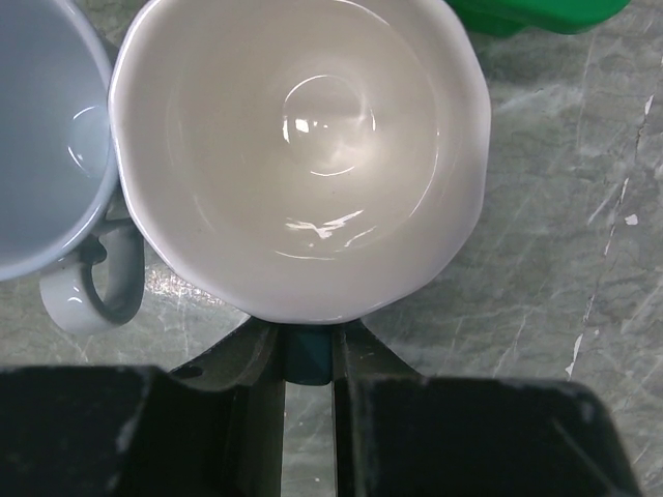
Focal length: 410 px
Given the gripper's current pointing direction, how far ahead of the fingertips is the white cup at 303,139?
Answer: Roughly 1.3 centimetres ahead of the tips.
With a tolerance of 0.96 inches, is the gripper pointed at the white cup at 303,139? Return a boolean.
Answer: False
